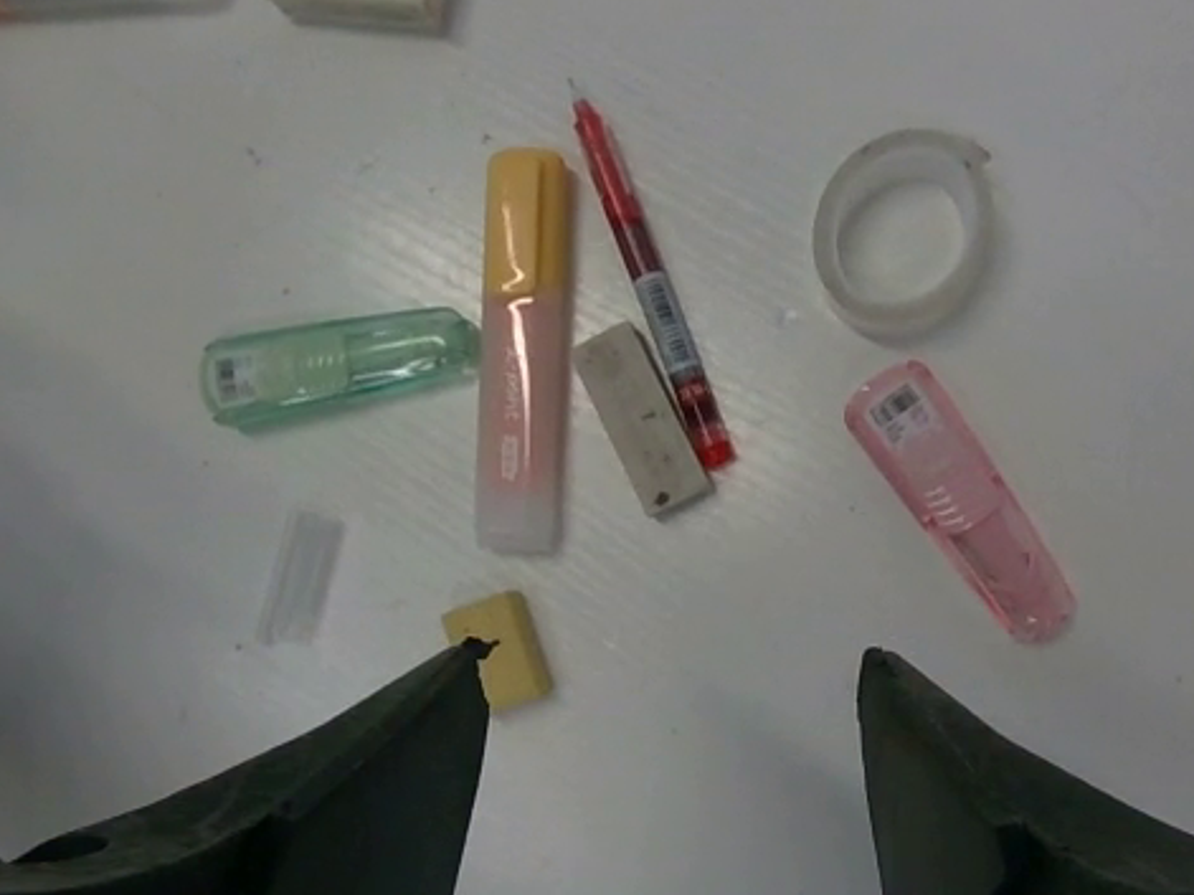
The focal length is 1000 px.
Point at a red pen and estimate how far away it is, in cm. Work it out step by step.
Position in the image: (680, 361)
Edge pixels: (582, 97), (721, 468)
Apparent size = √((721 − 582)² + (468 − 97)²) = 396 px
Real size ≈ 11.8 cm
Depth = focal length × real size ÷ apparent size = 1000 × 11.8 ÷ 396 = 29.8 cm
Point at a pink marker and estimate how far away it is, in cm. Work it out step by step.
Position in the image: (906, 419)
Edge pixels: (873, 378), (1060, 627)
Apparent size = √((1060 − 873)² + (627 − 378)²) = 311 px
Real size ≈ 8.5 cm
Depth = focal length × real size ÷ apparent size = 1000 × 8.5 ÷ 311 = 27.3 cm
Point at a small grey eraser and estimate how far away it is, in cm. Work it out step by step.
Position in the image: (614, 363)
Edge pixels: (601, 336), (683, 505)
Apparent size = √((683 − 601)² + (505 − 336)²) = 188 px
Real size ≈ 5.4 cm
Depth = focal length × real size ÷ apparent size = 1000 × 5.4 ÷ 188 = 28.7 cm
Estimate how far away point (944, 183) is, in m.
0.281
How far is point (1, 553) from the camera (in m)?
0.322
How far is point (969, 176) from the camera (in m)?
0.267
